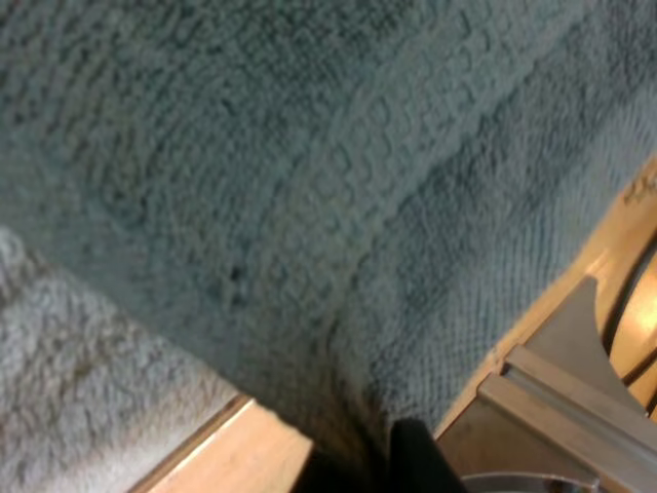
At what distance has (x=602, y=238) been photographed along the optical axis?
0.280m

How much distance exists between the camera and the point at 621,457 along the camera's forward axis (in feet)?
0.772

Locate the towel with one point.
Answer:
[309, 205]

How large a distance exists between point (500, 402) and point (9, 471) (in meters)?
0.186

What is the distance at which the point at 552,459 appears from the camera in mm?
235

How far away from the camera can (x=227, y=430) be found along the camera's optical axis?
5.73 inches

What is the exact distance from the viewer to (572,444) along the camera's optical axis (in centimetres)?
23.9

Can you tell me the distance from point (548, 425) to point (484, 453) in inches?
1.16

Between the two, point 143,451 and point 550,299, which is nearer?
point 143,451

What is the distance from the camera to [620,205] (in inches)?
10.93

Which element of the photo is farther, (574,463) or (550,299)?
(550,299)

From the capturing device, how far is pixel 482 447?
23.8 centimetres

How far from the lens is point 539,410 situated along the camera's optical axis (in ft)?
0.814

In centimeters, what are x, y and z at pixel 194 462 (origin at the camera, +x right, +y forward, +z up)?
(-3.3, 14.2, -4.6)

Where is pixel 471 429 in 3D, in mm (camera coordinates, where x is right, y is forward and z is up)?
(50, 244, -67)

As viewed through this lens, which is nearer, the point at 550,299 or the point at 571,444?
the point at 571,444

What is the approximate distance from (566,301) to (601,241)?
1.21 inches

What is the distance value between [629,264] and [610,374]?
0.088 m
